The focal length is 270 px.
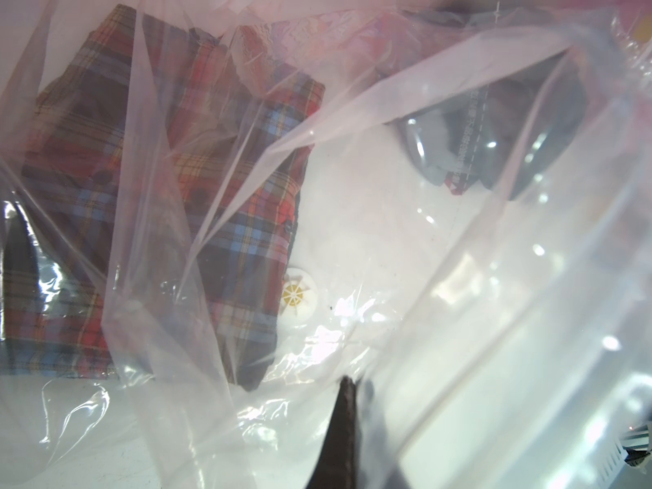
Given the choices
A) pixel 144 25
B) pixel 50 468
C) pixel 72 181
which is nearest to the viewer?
pixel 50 468

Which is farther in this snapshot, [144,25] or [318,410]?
[144,25]

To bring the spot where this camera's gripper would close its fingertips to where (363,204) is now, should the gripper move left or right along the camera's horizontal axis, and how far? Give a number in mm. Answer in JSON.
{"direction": "right", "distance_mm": 39}

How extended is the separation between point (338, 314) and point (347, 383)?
0.21m

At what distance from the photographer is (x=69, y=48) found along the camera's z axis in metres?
0.29

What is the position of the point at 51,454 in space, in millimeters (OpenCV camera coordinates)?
(-199, 144, 223)

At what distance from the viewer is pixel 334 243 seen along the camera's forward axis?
0.32 metres

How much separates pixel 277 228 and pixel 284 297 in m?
0.07

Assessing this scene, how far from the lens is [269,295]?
0.867 feet

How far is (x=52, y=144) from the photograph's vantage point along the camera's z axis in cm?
26.5

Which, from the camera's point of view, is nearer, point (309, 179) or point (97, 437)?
point (97, 437)

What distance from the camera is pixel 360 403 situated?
8.3 centimetres

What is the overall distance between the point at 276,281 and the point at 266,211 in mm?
65

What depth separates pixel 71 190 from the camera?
0.838 feet

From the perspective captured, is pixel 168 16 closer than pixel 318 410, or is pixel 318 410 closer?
pixel 318 410

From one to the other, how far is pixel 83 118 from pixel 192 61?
116mm

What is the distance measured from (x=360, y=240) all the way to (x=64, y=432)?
0.29 metres

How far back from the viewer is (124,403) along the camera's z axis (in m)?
0.24

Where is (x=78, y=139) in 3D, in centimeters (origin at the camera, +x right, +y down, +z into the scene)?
(-22.3, -9.0, 27.1)

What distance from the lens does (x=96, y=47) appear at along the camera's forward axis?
30.0cm

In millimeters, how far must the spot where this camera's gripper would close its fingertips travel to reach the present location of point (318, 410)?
205

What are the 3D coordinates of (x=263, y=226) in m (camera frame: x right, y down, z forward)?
(-0.059, -0.016, 0.274)

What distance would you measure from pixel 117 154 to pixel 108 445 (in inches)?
9.00

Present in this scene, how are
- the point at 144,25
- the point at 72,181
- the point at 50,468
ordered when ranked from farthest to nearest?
1. the point at 144,25
2. the point at 72,181
3. the point at 50,468

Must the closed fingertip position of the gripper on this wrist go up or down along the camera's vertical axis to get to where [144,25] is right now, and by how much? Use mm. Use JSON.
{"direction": "up", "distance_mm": 271}

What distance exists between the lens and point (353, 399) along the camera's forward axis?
0.267ft

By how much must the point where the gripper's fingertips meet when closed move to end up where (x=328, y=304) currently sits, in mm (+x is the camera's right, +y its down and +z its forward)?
(-6, 12, 202)
